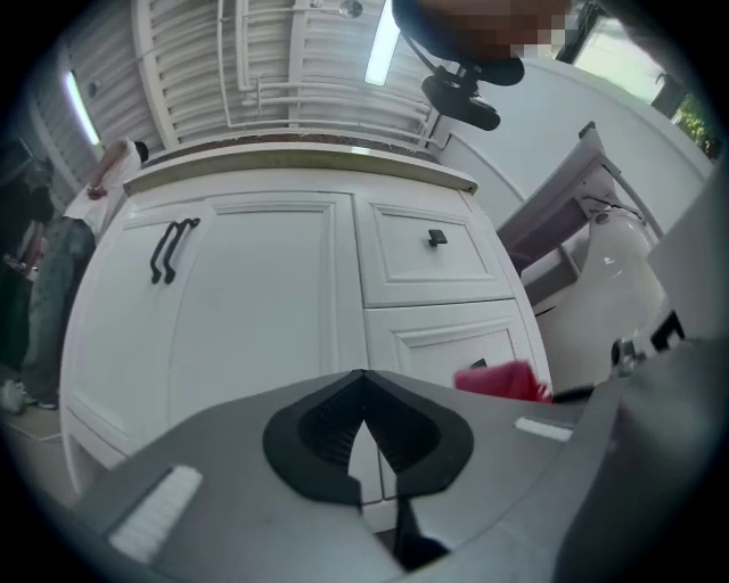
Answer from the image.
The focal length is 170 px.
From where this photo was taken, how far away is the point at column 327, row 265? Use mm.
218 mm
Estimate the distance between the camera and the cabinet at column 263, row 297. Use mm.
185 mm
Is the point at column 491, row 262 nearer the camera than the point at column 320, row 224 is? Answer yes or no.
no
